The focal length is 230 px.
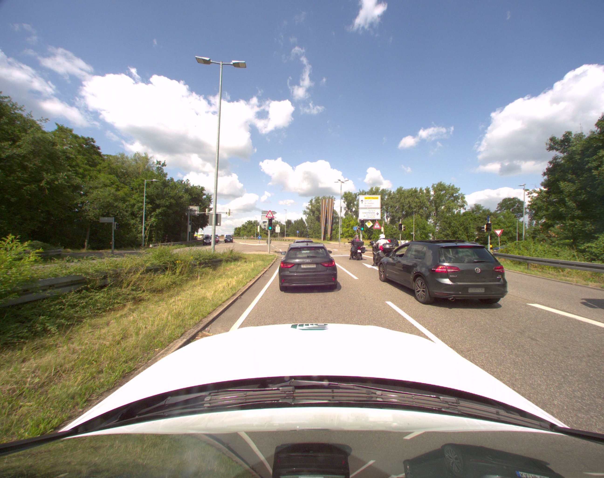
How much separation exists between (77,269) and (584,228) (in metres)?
27.7

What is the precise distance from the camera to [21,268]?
3.15 m

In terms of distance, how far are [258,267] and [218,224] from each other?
2917mm

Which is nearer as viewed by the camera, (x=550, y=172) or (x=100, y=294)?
(x=100, y=294)

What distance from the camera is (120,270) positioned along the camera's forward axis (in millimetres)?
4925

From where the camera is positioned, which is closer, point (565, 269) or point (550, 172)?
point (565, 269)

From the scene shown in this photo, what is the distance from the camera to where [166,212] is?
31.9 metres

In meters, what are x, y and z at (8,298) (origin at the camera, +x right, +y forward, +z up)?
(-3.85, 2.92, -0.78)

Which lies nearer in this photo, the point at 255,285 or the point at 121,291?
the point at 121,291

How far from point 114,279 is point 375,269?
9.51 meters

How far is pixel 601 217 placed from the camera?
1637 cm

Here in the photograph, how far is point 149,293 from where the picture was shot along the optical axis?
460 cm

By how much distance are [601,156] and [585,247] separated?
676 centimetres

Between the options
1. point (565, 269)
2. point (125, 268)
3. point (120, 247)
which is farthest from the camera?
point (120, 247)

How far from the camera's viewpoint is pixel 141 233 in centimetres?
3018

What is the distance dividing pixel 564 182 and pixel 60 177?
38.2 meters

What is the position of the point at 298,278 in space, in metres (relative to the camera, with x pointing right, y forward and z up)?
(-0.22, 6.16, -1.10)

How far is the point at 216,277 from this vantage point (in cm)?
781

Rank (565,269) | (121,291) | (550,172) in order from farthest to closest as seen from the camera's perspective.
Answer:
1. (550,172)
2. (565,269)
3. (121,291)

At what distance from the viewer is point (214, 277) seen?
777 centimetres

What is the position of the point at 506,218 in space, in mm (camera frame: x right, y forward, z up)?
(62545, 70479, 5958)

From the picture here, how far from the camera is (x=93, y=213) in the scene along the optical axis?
21757 millimetres

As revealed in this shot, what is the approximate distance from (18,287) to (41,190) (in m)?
18.1
